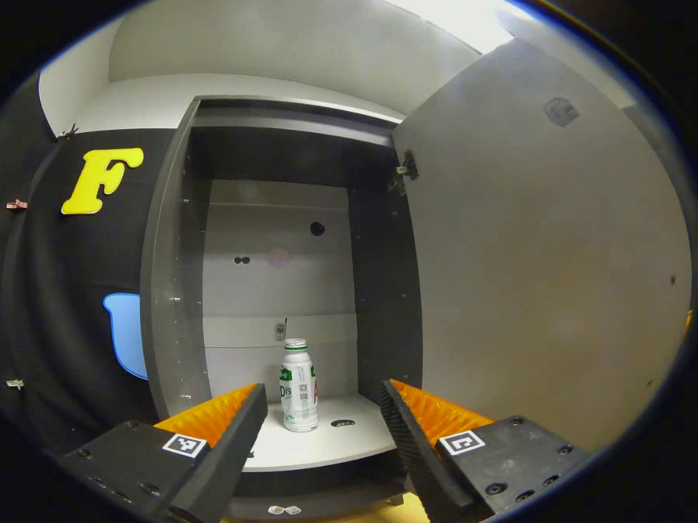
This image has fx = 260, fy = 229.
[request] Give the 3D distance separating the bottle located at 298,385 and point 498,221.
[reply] A string stretched from the bottle located at 298,385 to point 498,221 would measure 39.4 cm.
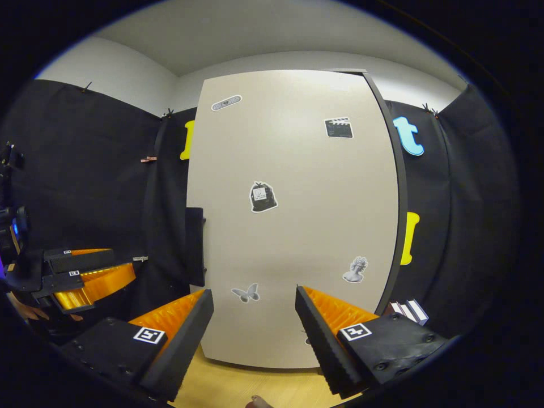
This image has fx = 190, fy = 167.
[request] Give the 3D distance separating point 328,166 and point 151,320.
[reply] A string stretched from point 328,166 to point 151,320 would measure 31.1 cm.
